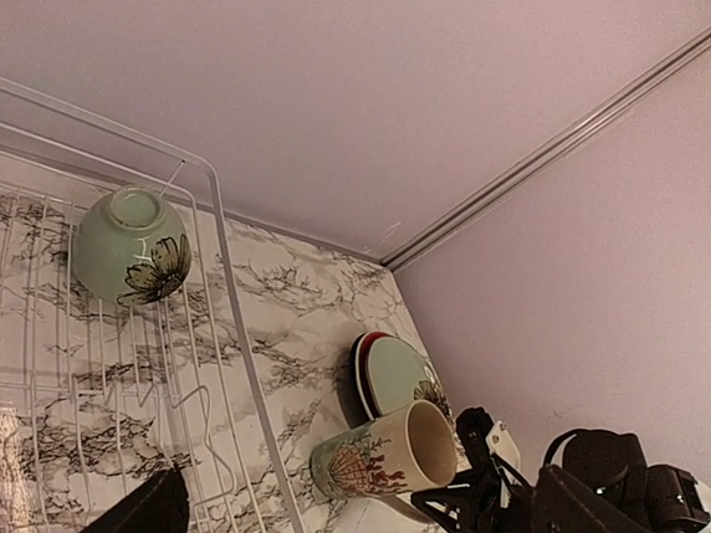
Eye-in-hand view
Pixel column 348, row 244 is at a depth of 83 centimetres.
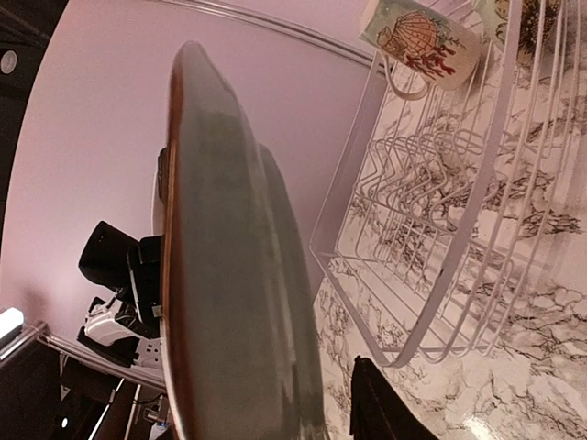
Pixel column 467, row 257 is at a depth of 29 centimetres.
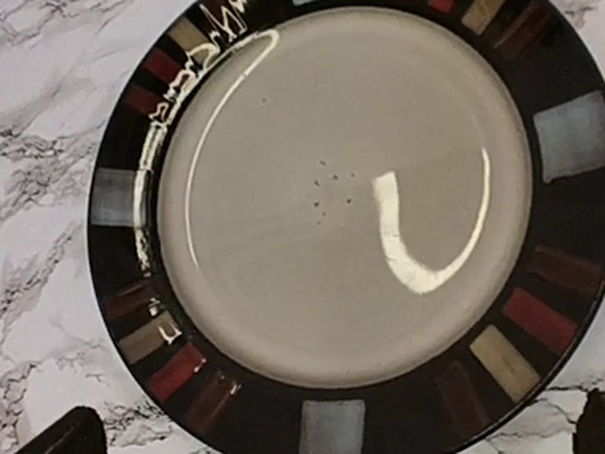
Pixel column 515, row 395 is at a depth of 16 centimetres.
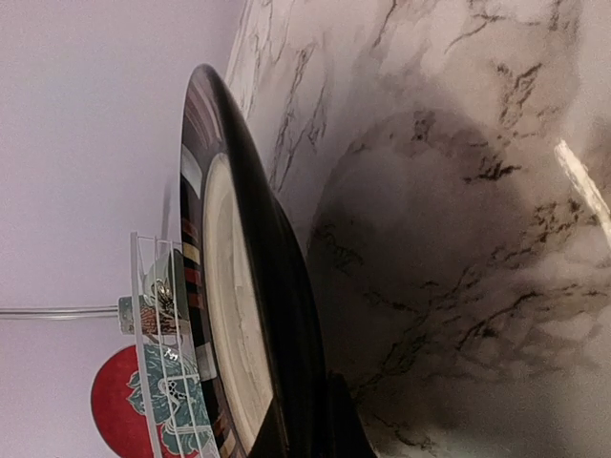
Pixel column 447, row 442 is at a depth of 8 centimetres.
